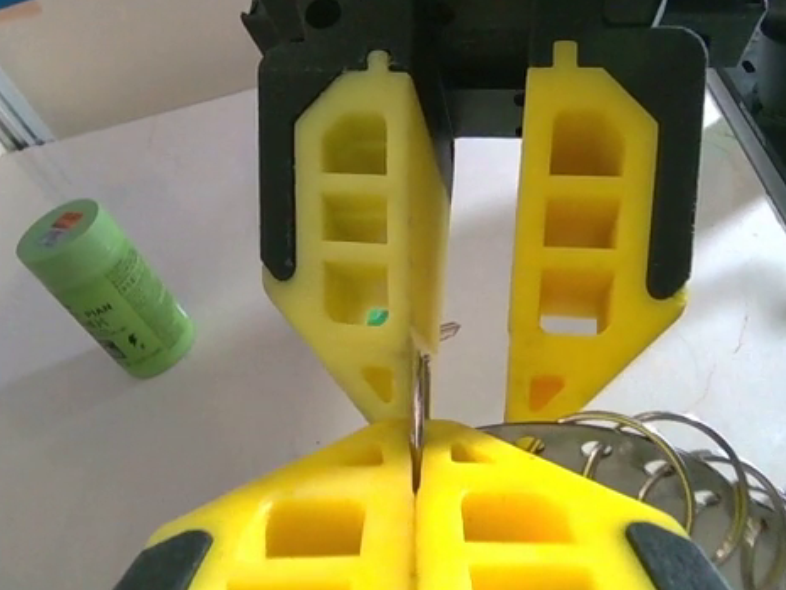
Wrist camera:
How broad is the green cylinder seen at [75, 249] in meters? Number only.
0.049
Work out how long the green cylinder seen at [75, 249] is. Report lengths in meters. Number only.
0.113
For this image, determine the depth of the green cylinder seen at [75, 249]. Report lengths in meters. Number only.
0.346
